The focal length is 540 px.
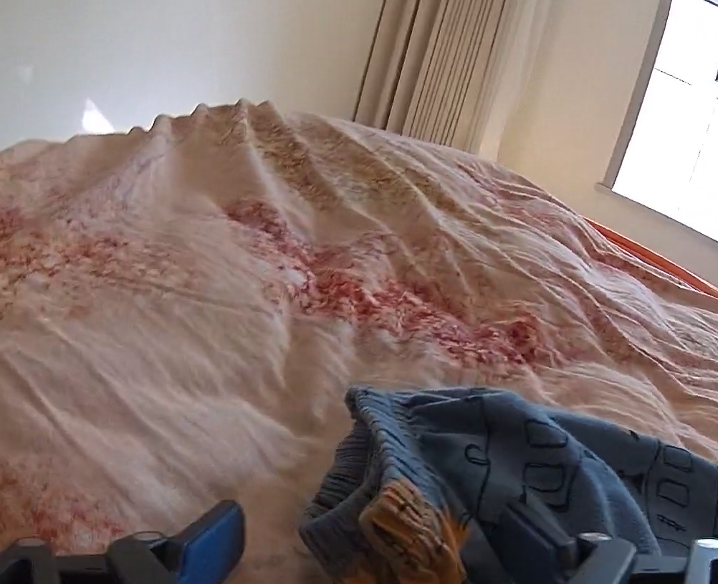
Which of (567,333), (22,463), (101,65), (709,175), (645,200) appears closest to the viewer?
(22,463)

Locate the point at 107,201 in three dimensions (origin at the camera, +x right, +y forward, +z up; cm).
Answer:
(-15.4, 30.0, 6.0)

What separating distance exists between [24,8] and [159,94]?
57.3cm

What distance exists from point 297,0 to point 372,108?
0.910 metres

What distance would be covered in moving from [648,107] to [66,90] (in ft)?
10.109

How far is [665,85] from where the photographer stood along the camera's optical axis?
2761 millimetres

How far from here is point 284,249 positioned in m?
0.341

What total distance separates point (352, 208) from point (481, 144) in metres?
2.278

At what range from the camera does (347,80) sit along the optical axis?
2549 millimetres

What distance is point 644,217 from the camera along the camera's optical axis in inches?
96.35

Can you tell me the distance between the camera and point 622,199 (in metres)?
2.469

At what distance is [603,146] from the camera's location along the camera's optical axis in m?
2.448

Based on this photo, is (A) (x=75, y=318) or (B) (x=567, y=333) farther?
(B) (x=567, y=333)

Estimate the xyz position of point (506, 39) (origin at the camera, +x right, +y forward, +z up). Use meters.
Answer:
(0.704, 2.347, 1.271)

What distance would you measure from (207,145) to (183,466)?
34.3cm

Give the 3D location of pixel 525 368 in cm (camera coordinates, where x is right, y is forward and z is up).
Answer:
(9.7, 29.8, -4.3)

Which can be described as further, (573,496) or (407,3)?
(407,3)

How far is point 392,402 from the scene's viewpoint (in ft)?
0.637

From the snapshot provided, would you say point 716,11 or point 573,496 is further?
point 716,11

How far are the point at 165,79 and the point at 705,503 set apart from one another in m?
1.628

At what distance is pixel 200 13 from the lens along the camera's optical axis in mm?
1440

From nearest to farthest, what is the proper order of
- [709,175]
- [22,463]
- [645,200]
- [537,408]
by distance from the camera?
[22,463] < [537,408] < [645,200] < [709,175]

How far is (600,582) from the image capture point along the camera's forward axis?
0.230ft
